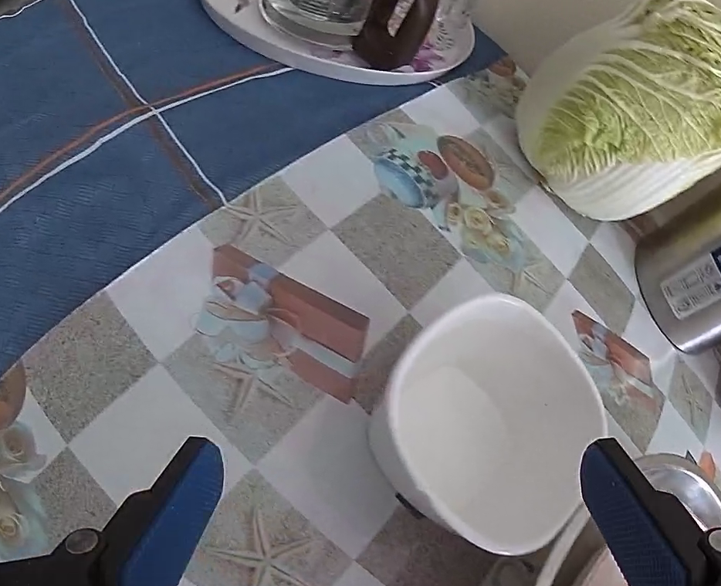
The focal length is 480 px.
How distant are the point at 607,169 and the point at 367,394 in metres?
0.227

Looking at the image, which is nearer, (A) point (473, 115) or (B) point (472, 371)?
(B) point (472, 371)

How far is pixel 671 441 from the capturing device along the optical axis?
0.300m

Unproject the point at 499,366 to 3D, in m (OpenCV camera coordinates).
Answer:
(0.075, 0.040, 0.247)

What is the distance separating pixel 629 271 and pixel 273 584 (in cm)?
36.8

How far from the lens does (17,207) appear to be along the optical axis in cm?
21.3

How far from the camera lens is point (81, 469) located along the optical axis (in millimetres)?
177

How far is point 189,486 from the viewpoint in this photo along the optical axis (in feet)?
0.306

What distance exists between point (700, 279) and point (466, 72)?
280 mm

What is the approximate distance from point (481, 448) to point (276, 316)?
0.437ft

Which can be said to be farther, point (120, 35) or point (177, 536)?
point (120, 35)

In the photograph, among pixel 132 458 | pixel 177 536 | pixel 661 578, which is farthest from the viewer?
pixel 132 458

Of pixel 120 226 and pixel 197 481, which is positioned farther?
pixel 120 226

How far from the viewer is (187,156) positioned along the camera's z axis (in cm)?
26.4

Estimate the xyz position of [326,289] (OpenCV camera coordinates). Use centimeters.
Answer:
(-1.8, -0.2, 25.8)

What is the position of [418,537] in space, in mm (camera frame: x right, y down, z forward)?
(28, 124, 217)

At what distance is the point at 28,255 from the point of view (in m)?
0.206

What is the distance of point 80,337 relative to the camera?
201 millimetres

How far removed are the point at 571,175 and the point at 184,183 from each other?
0.266 m

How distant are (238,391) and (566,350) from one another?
16.3cm

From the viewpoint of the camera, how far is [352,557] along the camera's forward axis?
0.202m

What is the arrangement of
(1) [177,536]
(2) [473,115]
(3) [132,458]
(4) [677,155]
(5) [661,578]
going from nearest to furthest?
(5) [661,578] < (1) [177,536] < (3) [132,458] < (4) [677,155] < (2) [473,115]

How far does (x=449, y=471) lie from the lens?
23.6 centimetres
